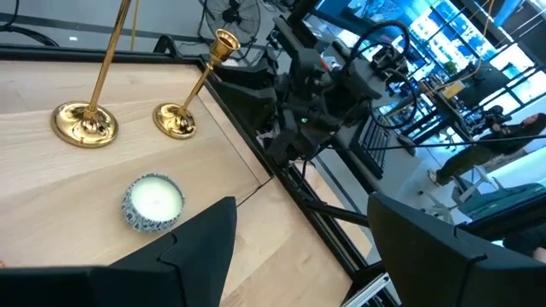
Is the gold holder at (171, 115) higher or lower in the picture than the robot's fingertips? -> higher
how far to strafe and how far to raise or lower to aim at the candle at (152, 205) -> left 5.5 inches, down 3.6 inches
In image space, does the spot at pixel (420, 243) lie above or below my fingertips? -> below
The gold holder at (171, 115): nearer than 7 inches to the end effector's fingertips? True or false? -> false
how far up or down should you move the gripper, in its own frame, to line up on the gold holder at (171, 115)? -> down 1.1 inches
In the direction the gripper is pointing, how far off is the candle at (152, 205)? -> 6.1 inches
